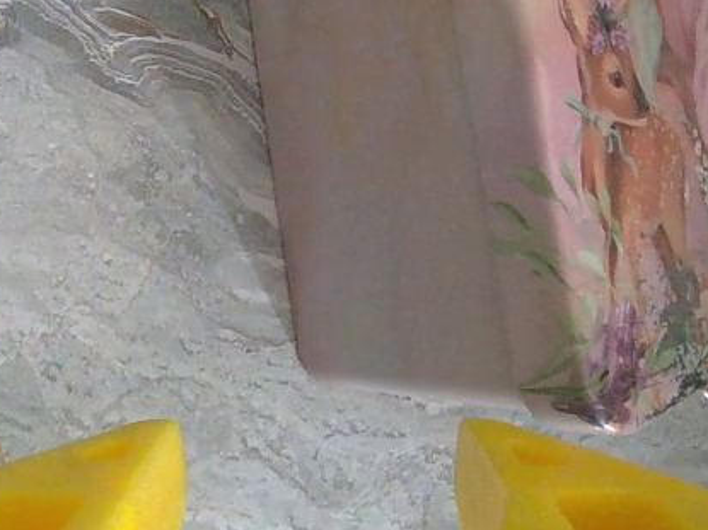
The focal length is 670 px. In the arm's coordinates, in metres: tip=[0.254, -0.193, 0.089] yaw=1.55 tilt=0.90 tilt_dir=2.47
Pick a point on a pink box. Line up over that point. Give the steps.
Pink box: pixel (550, 17)
Going straight down, the gripper lands at: (118, 417)
Error right in the image ≈ 0.038 m
Error up in the image ≈ 0.072 m
Image right, in the arm's axes = (cos(yaw), sin(yaw)) = (cos(1.55), sin(1.55)) = (0.021, 1.000)
Image up, in the arm's axes = (-sin(yaw), cos(yaw)) = (-1.000, 0.021)
Move = error right · image right + error up · image up = 0.038 · (0.021, 1.000) + 0.072 · (-1.000, 0.021) = (-0.071, 0.040) m
Goal = tip + move = (0.254, -0.193) + (-0.071, 0.040) = (0.183, -0.153) m
Length of the move = √((-0.071)² + 0.040²) = 0.081 m
Lined up already (within 0.02 m)? 0.081 ≥ 0.02, so no
